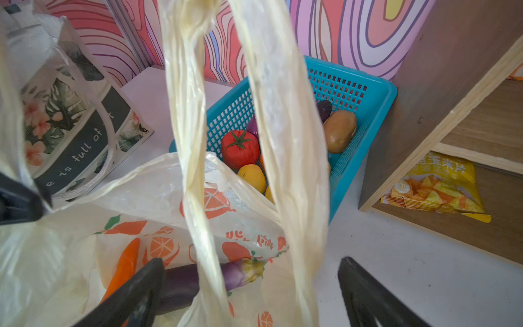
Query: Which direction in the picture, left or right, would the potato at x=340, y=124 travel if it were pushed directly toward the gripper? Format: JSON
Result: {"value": "left"}
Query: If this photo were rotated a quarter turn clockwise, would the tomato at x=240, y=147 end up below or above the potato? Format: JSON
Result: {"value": "above"}
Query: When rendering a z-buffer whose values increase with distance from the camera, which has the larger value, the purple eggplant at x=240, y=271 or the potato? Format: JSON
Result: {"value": "the potato"}
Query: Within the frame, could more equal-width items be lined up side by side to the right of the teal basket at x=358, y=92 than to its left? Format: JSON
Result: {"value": "no"}
